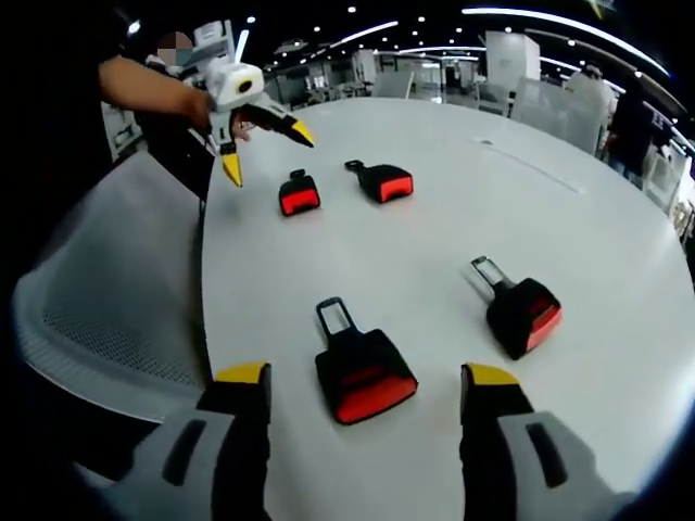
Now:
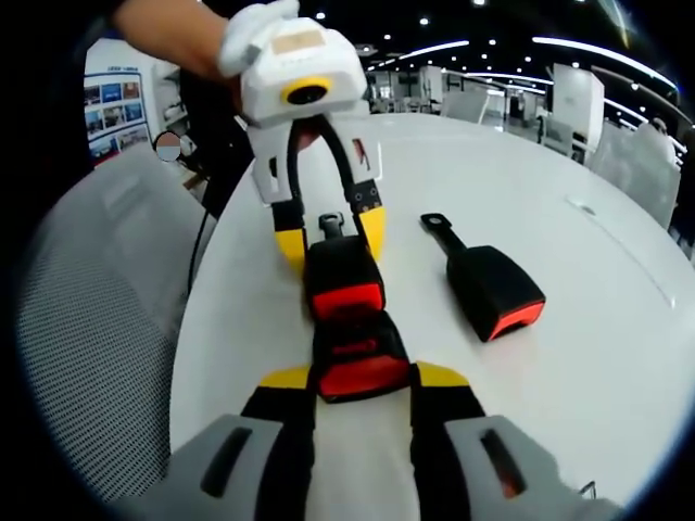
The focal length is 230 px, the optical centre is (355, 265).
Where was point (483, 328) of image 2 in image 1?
[377, 195]
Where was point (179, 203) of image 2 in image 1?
[176, 191]
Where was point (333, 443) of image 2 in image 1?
[308, 256]
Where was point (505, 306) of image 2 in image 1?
[384, 181]
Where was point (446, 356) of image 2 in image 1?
[361, 213]
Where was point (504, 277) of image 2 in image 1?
[385, 172]
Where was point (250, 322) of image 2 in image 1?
[251, 230]
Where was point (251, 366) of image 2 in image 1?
[256, 244]
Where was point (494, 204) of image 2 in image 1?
[398, 149]
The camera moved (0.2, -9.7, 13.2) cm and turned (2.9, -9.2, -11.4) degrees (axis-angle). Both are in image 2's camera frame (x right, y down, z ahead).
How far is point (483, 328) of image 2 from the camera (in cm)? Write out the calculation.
In image 1: (377, 195)
Lens distortion: too large to triangulate
Depth ≈ 12.3 cm
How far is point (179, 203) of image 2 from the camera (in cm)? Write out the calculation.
In image 1: (176, 191)
Lens distortion: too large to triangulate
Depth ≈ 24.9 cm
